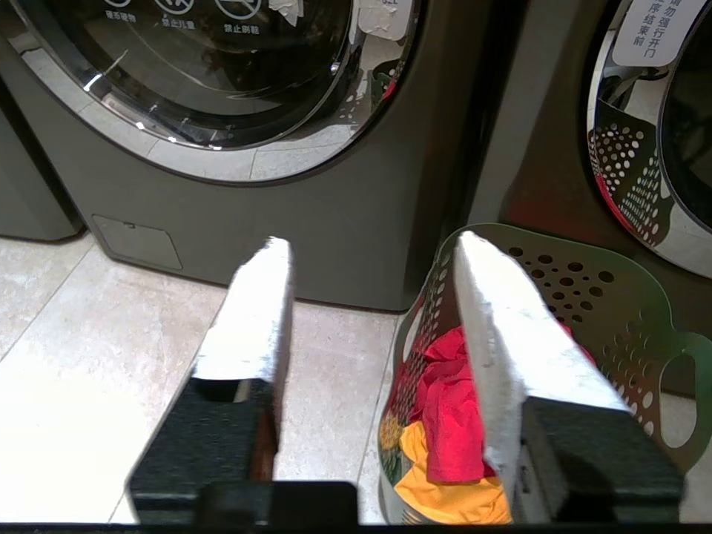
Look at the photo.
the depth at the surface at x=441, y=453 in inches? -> 24.7 inches.
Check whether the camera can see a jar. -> no
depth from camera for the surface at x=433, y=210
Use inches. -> The depth is 27.9 inches.
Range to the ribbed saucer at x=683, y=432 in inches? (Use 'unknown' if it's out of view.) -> unknown
